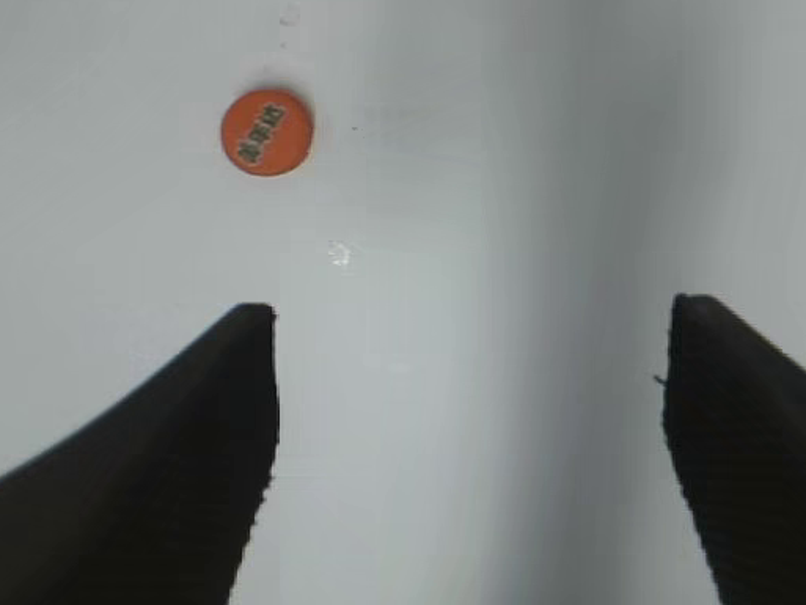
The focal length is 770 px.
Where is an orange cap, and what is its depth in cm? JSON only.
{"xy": [269, 124], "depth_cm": 25.0}
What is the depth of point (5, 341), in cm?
27.2
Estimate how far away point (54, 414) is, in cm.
27.5
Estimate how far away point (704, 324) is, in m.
0.106
